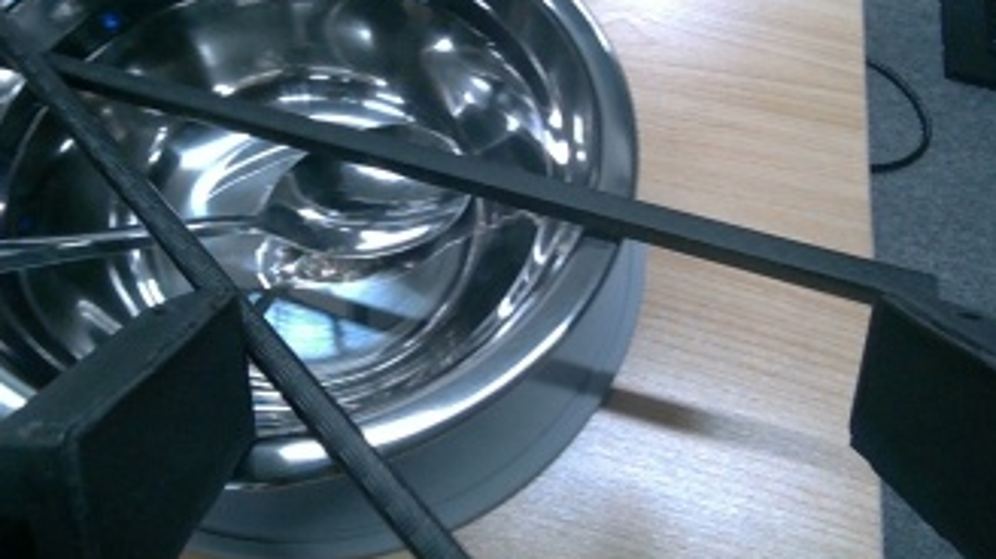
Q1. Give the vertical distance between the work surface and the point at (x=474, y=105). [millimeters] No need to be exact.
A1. 22 mm

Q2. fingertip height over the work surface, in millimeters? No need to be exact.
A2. 46 mm

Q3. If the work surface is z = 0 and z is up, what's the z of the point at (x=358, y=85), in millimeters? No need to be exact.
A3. 16 mm

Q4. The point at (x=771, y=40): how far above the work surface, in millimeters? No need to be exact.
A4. 0 mm

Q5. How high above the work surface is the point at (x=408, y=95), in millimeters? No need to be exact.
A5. 17 mm

